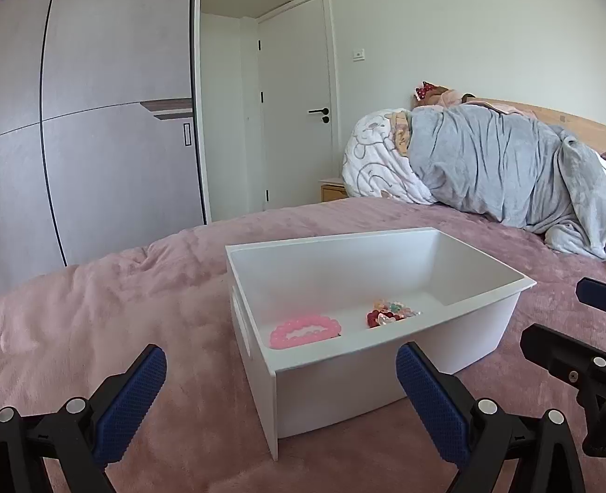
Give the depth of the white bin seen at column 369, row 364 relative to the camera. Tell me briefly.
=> 0.168m, roughly.
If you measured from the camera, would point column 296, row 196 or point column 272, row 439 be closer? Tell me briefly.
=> Point column 272, row 439 is in front.
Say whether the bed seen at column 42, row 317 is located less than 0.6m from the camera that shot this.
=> Yes.
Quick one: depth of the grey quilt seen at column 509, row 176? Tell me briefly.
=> Around 0.745m.
